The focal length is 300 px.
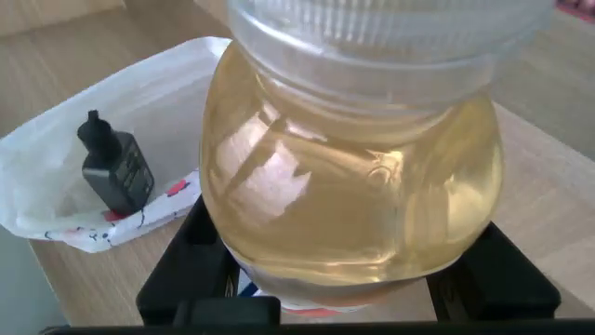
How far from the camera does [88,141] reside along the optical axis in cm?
31.3

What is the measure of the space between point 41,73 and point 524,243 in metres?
0.84

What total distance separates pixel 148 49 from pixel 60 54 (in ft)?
0.52

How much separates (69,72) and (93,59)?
52mm

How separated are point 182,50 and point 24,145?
0.22 metres

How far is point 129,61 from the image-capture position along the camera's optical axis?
23.15 inches

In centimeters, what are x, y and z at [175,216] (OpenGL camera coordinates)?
(-15.8, -6.4, -39.3)

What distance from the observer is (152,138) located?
451 millimetres

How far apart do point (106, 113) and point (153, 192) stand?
11.8 centimetres

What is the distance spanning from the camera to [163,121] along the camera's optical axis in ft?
1.48

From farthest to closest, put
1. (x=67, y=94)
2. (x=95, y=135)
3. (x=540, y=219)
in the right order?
(x=67, y=94) → (x=540, y=219) → (x=95, y=135)

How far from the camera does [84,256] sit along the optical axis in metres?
0.36

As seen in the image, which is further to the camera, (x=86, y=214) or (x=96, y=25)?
(x=96, y=25)

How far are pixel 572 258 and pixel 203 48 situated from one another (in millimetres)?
568

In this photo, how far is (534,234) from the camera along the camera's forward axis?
404mm

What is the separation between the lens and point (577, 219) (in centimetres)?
35.6

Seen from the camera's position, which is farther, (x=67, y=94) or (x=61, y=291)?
(x=67, y=94)

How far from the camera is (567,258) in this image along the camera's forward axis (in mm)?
388

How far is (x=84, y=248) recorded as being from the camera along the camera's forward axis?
0.36 meters

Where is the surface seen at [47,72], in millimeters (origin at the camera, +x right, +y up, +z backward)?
(-455, 173, -548)

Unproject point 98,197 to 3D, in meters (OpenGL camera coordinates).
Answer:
(-0.269, -0.042, -0.407)

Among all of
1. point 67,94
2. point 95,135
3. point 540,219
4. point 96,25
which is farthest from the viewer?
point 96,25
